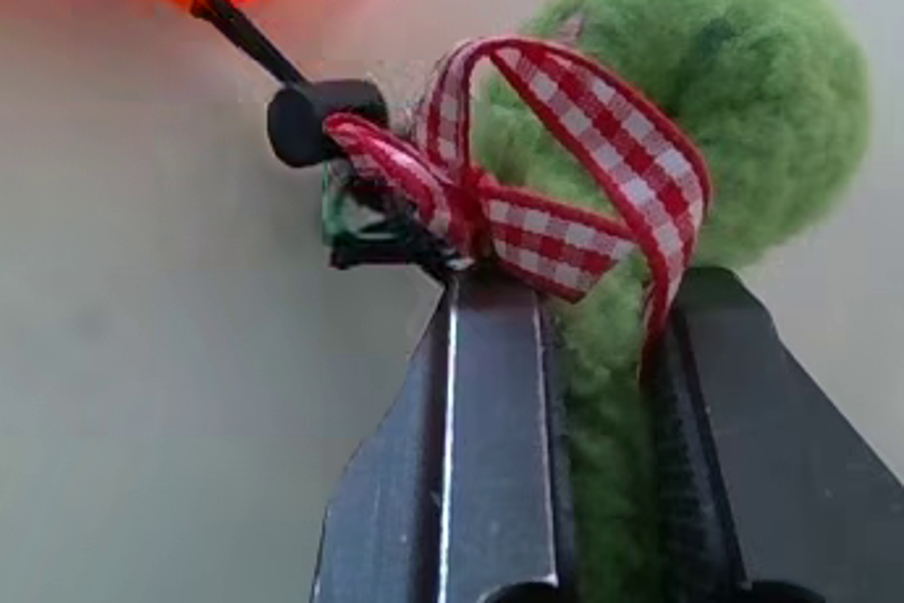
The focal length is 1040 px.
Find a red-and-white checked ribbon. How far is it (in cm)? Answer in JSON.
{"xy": [638, 155], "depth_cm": 8.3}
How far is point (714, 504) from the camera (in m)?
0.063
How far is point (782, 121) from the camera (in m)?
0.087
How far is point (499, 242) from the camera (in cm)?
8.3
